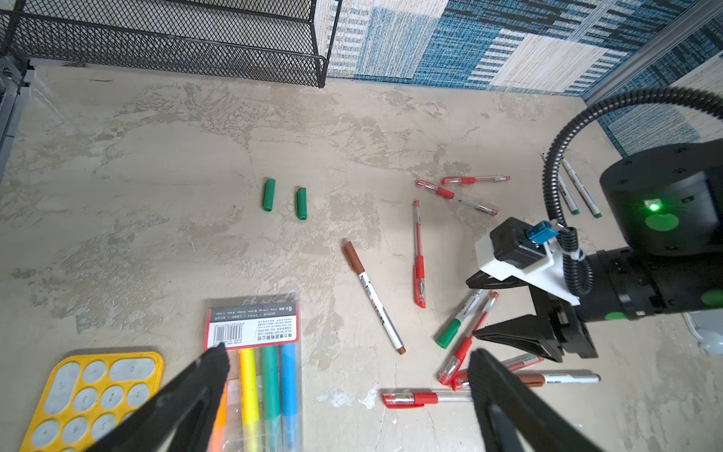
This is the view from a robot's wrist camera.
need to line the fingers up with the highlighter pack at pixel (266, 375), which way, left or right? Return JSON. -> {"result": "left"}
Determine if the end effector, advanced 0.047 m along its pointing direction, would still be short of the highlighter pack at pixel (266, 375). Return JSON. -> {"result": true}
